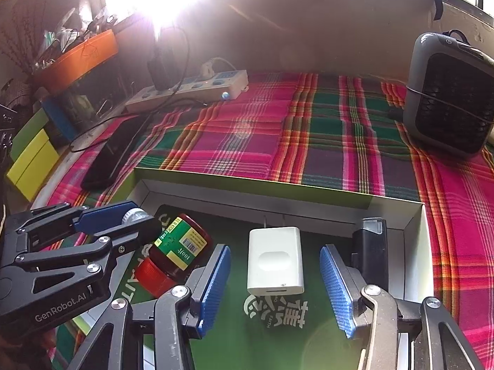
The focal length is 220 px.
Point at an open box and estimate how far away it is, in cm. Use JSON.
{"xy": [275, 189], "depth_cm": 14.3}
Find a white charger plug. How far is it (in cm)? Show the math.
Pixel: (275, 261)
Endpoints: (248, 263), (302, 259)
Apparent span = sqrt((302 - 248)**2 + (263 - 259)**2) = 54 px
Actual span ~ 3.2 cm
Depth = focal length * actual span / apparent span = 220 * 3.2 / 54 = 13.0 cm
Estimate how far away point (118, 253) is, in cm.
10.2
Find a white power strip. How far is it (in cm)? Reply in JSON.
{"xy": [191, 88], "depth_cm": 30.7}
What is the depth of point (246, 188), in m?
0.150
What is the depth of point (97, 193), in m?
0.209
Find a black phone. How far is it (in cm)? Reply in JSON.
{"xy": [112, 153], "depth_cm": 24.7}
